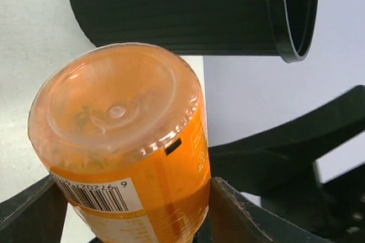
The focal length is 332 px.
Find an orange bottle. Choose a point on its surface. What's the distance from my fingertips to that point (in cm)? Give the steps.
Where the fingertips would meet: at (136, 182), depth ≈ 14.9 cm
Orange bottle: at (120, 140), depth ≈ 9.9 cm
Forward = object depth − fingertip depth = 9.9 − 14.9 = -5.0 cm
Right of the fingertips ≈ -0.3 cm
Down from the fingertips ≈ -1.8 cm
Total distance = √(forward² + right² + down²) = √((-5.0)² + (-0.3)² + (-1.8)²) = 5.3 cm
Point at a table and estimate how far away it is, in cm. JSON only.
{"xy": [10, 107], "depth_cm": 37.4}
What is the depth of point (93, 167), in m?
0.10
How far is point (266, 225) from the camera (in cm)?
8.9
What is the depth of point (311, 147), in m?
0.18
